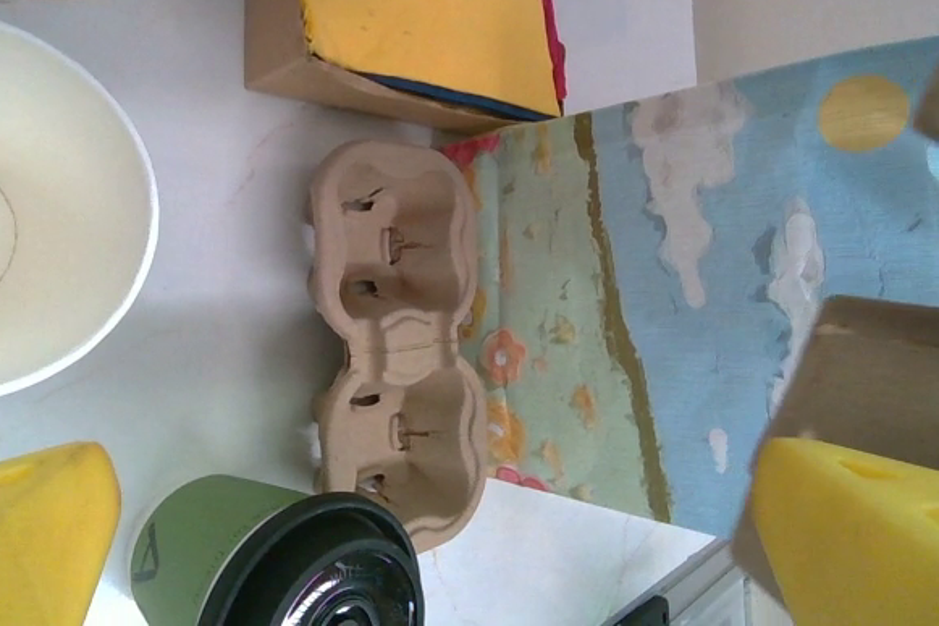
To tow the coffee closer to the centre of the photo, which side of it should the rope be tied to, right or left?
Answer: right
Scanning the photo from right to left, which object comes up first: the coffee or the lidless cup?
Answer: the coffee
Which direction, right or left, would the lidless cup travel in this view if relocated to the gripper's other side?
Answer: right
